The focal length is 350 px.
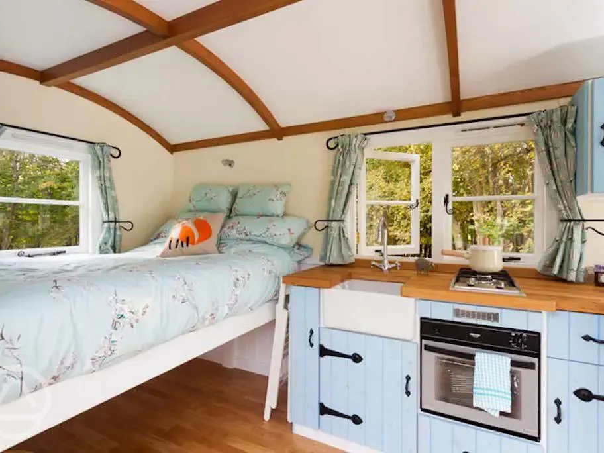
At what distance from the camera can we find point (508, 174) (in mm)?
2330

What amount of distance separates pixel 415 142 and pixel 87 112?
2664 mm

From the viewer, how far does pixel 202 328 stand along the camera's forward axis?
1.85 meters

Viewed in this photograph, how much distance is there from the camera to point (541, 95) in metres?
2.09

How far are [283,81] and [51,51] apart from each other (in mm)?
1548

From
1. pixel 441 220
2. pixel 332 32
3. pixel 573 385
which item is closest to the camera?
pixel 573 385

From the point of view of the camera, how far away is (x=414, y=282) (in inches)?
75.1

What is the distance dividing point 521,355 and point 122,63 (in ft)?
9.82

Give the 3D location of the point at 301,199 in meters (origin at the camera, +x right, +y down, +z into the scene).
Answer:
(0.00, -0.23, 2.92)

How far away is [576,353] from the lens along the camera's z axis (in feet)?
5.01

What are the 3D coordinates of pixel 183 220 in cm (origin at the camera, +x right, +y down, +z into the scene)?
(-98, -5, 282)

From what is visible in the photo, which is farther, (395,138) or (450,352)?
(395,138)

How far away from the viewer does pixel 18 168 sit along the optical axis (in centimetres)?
255

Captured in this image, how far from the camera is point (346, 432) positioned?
1.99 m

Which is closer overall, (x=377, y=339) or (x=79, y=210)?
(x=377, y=339)

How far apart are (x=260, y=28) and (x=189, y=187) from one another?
6.30ft

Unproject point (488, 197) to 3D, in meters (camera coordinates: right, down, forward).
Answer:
(1.26, -0.20, 2.37)

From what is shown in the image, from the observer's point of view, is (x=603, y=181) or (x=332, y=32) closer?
(x=603, y=181)

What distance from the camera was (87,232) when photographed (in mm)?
2938

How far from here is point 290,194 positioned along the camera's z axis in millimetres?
2968

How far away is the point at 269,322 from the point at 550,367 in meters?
1.97

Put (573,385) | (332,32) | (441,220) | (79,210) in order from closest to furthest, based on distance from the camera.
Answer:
(573,385), (332,32), (441,220), (79,210)

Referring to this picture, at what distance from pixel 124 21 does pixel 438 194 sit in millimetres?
2263
